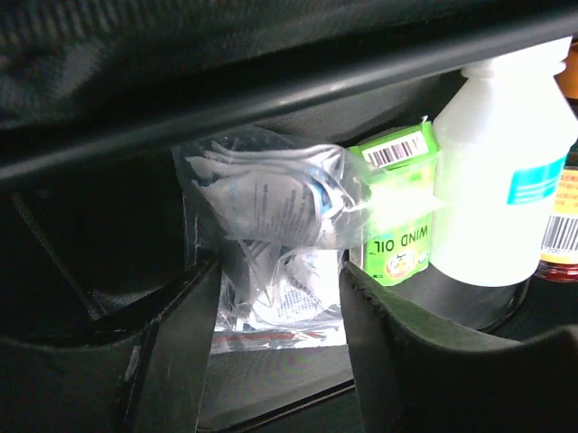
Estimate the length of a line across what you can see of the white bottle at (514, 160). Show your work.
Physical size ≈ 4.1 cm
Edge pixels: (438, 159), (564, 162)
Apparent size = √((564 − 438)² + (162 − 159)²) = 126 px
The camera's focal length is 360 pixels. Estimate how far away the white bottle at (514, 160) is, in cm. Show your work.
Distance = focal length × physical size ÷ apparent size = 360 × 4.1 ÷ 126 = 11.7 cm
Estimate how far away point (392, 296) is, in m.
0.10
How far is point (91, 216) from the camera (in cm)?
12.6
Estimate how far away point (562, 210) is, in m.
0.14
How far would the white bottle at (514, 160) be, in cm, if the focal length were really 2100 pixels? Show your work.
Distance = focal length × physical size ÷ apparent size = 2100 × 4.1 ÷ 126 = 68.3 cm
